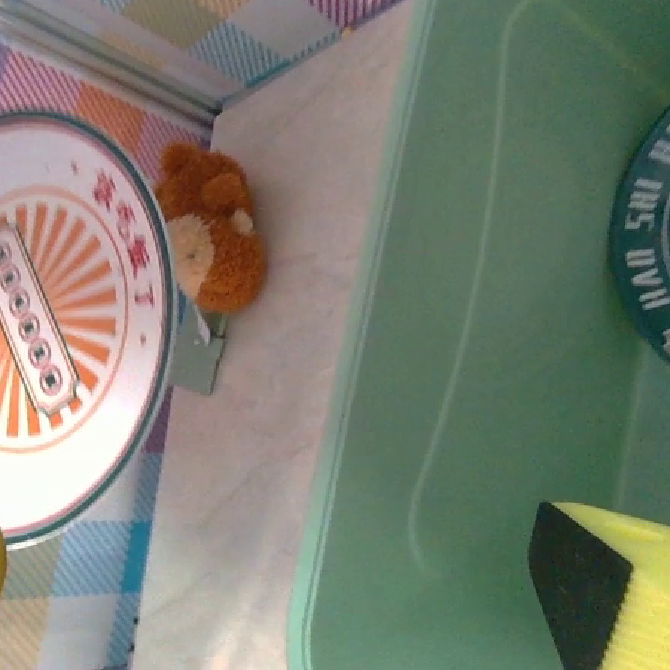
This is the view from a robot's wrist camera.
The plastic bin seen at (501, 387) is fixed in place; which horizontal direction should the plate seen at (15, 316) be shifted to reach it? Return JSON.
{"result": "right"}

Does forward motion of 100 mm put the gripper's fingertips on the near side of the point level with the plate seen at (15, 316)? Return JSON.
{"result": true}

